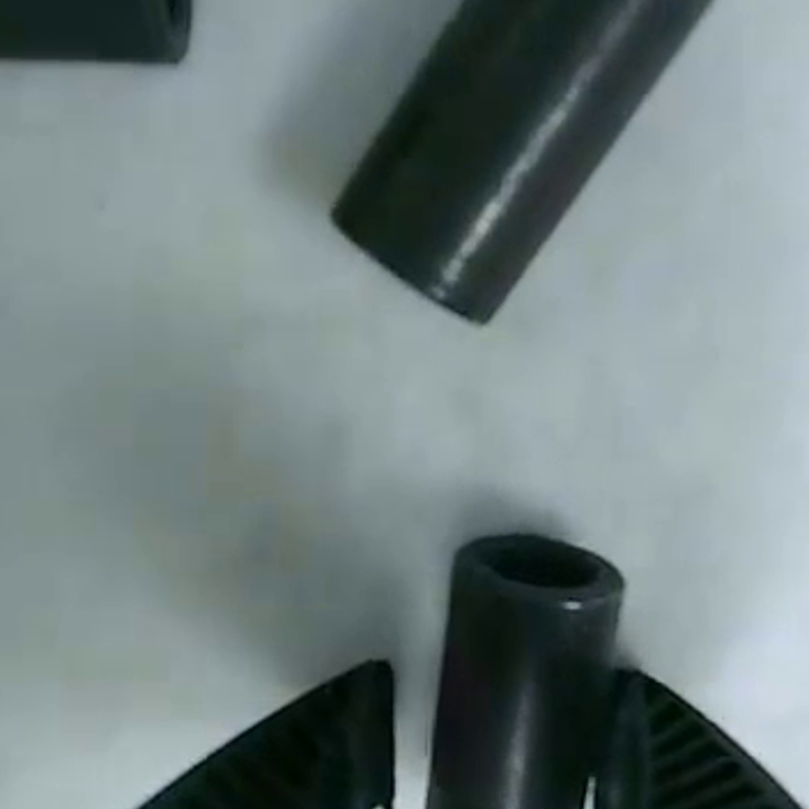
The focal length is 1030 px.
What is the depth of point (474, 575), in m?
0.110
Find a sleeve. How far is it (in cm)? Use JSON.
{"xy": [527, 711], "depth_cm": 11.0}
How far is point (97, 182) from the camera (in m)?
0.101
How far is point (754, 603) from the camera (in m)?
0.124
